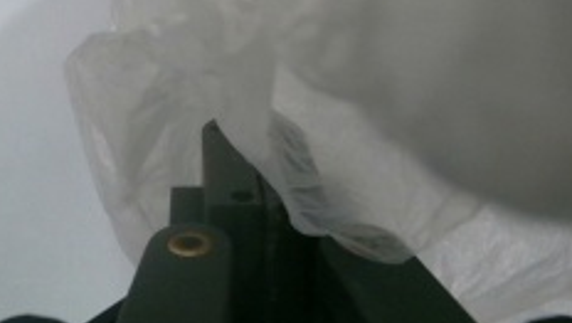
- Need depth of the surface at <40, 233> from the camera.
- about 20.0 centimeters
- i need the depth for the surface at <92, 198>
- about 21.3 centimeters
- Could you check if the surface at <321, 287> is closer to the camera than 11 centimeters? Write 1 for yes and 0 for no.
- 1
- i need the depth for the surface at <213, 309>
- about 6.1 centimeters
- Need depth of the surface at <292, 230> from the camera.
- about 8.2 centimeters
- dist the surface at <92, 198> to the surface at <309, 235>?
- about 15.5 centimeters
- How far is the surface at <309, 235> from where the picture was taken?
- about 8.2 centimeters
- How far apart are the surface at <213, 309> and the surface at <321, 287> in real space, point to point?
- about 1.9 centimeters
